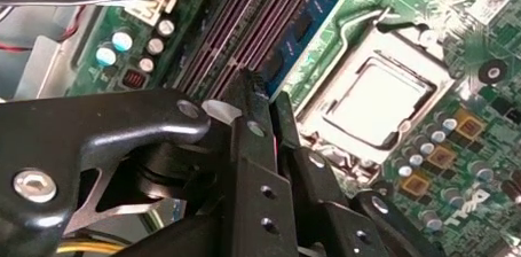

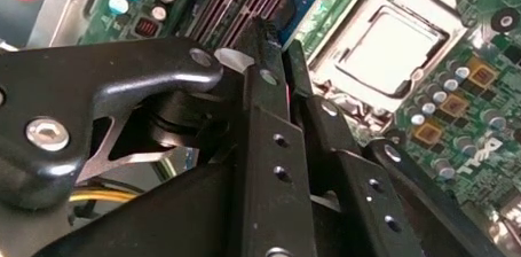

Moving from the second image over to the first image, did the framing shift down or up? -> up
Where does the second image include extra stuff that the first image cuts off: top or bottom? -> bottom
